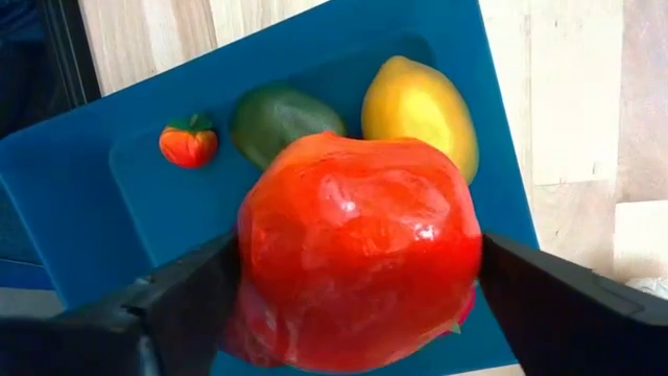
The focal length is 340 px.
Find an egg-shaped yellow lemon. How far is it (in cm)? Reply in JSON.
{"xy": [420, 110], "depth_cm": 15.8}
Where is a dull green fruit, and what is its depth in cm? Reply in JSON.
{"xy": [279, 119], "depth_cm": 17.5}
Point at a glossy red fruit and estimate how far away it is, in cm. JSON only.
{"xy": [359, 251], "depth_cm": 8.4}
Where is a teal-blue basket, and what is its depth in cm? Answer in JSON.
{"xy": [63, 166], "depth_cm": 20.7}
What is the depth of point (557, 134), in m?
0.201
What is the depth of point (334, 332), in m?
0.093
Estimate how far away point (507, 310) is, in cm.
9.5
